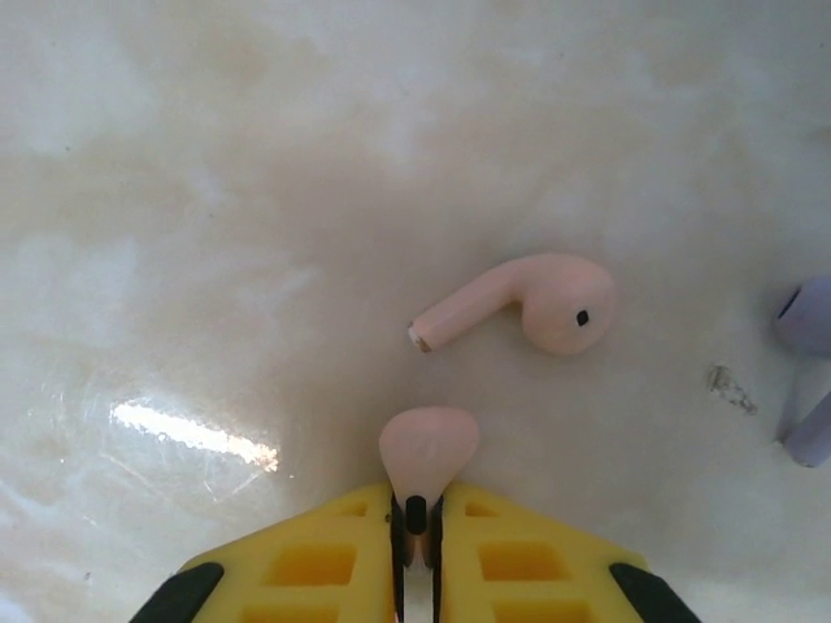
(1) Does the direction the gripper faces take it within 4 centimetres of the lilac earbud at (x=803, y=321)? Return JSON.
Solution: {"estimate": false}
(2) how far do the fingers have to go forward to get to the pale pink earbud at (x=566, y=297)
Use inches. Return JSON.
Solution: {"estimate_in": 0.2}
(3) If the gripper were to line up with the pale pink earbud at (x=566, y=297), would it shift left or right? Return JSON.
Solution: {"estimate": "right"}
